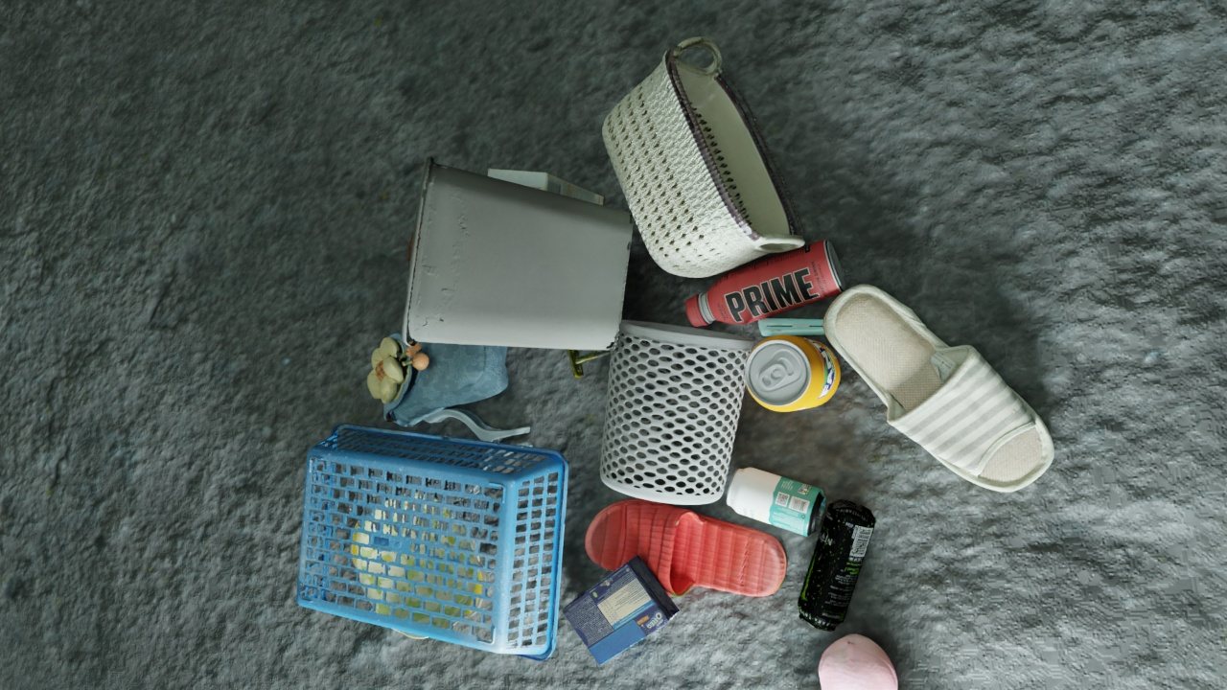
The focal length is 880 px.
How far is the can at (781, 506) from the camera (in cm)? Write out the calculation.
Opposite edges: (729, 485), (820, 514)
Physical size across the view ≈ 10.7 cm
Apparent size = sqrt((820 - 729)^2 + (514 - 485)^2) = 96 px
Distance = focal length * physical size / apparent size = 880 * 10.7 / 96 = 98.1 cm
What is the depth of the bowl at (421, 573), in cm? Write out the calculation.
Opposite edges: (356, 573), (493, 573)
Physical size across the view ≈ 18.4 cm
Apparent size = 493 - 356 = 137 px
Distance = focal length * physical size / apparent size = 880 * 18.4 / 137 = 118.2 cm
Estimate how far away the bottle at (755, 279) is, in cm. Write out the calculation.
Opposite edges: (686, 314), (839, 263)
Physical size across the view ≈ 18.3 cm
Apparent size = sqrt((839 - 686)^2 + (314 - 263)^2) = 161 px
Distance = focal length * physical size / apparent size = 880 * 18.3 / 161 = 100.0 cm
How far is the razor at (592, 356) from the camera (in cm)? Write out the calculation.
Opposite edges: (567, 355), (640, 338)
Physical size across the view ≈ 9.3 cm
Apparent size = sqrt((640 - 567)^2 + (355 - 338)^2) = 75 px
Distance = focal length * physical size / apparent size = 880 * 9.3 / 75 = 109.1 cm
